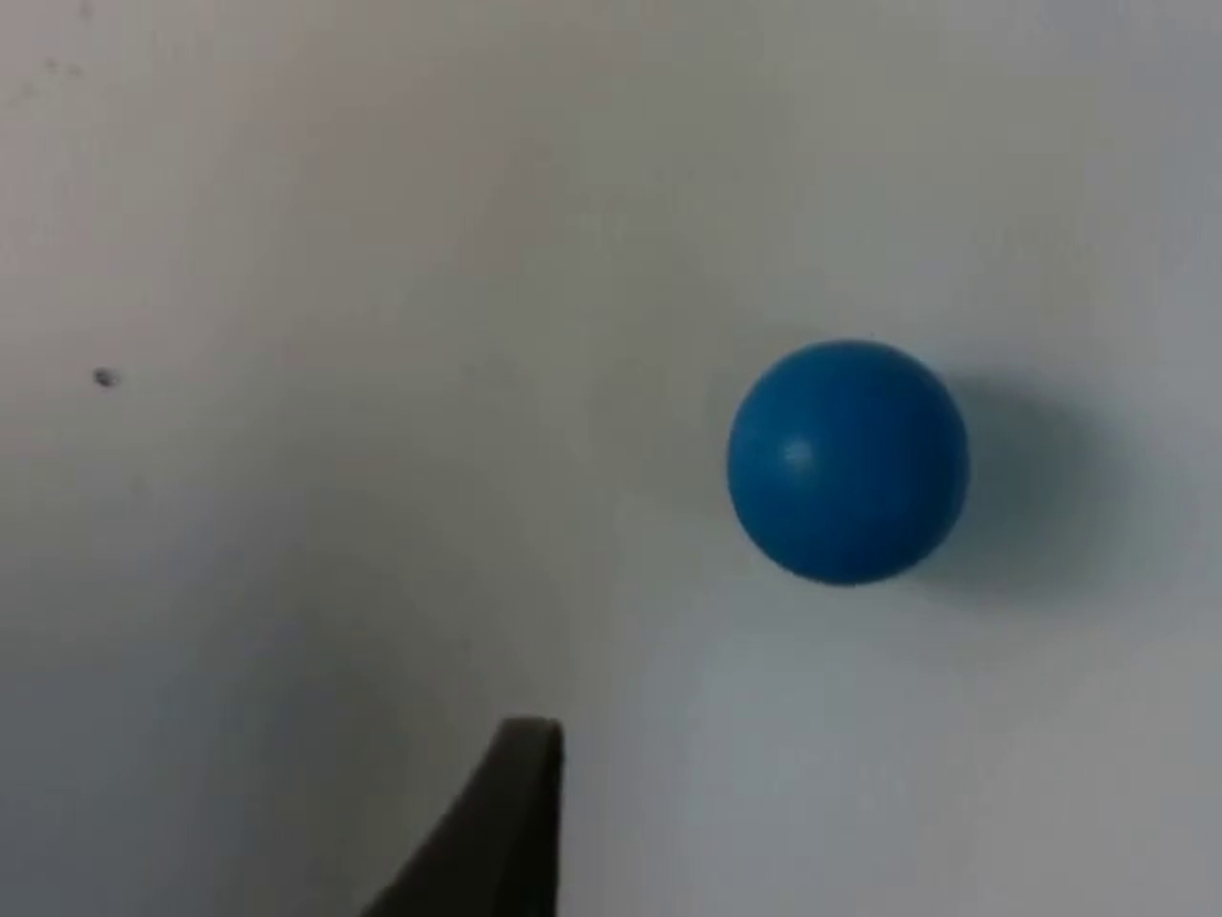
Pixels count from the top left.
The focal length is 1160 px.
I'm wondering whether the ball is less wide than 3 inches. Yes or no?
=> Yes.
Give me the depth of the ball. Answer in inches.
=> 8.1 inches.
